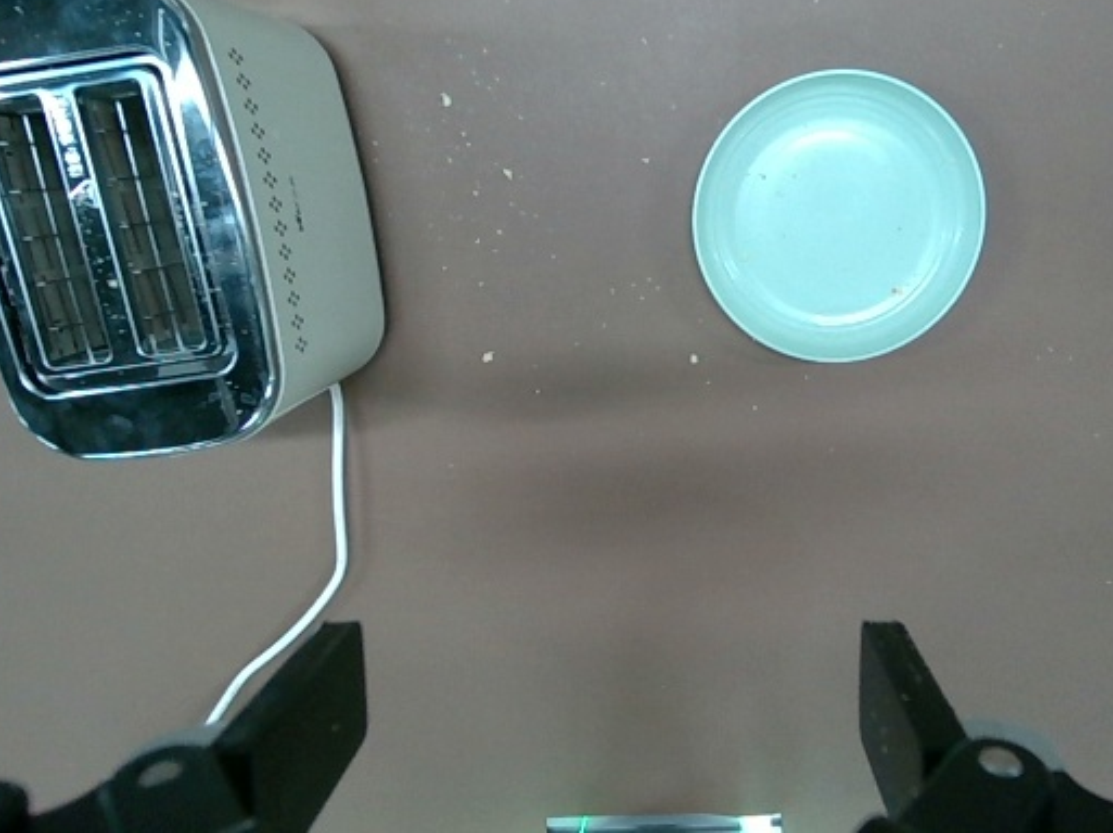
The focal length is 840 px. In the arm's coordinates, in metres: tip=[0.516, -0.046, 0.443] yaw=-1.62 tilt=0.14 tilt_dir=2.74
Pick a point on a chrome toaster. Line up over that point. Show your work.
Chrome toaster: pixel (172, 267)
Spot straight below the gripper: (684, 272)
Gap right in the picture ≈ -0.273 m
Gap up in the picture ≈ 0.032 m
Picture right, in the arm's axes = (cos(yaw), sin(yaw)) = (cos(-1.62), sin(-1.62)) = (-0.049, -0.999)
Picture up, in the arm's axes = (-sin(yaw), cos(yaw)) = (0.999, -0.049)
Move = gap right × picture right + gap up × picture up = -0.273 × (-0.049, -0.999) + 0.032 × (0.999, -0.049) = (0.045, 0.271) m
New position = tip + move = (0.516, -0.046) + (0.045, 0.271) = (0.561, 0.225) m
Distance to move = √(0.045² + 0.271²) = 0.275 m
Lined up before moving (within 0.02 m)? 0.275 ≥ 0.02, so no
